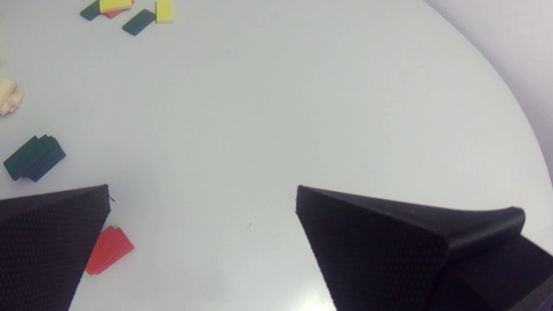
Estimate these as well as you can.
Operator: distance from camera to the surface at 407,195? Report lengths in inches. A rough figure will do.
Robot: ~13 in.
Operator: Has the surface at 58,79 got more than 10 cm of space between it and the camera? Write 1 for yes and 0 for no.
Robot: 1
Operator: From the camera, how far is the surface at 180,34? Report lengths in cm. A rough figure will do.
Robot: ~32 cm.
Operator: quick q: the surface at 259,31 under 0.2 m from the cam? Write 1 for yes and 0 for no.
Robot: 0
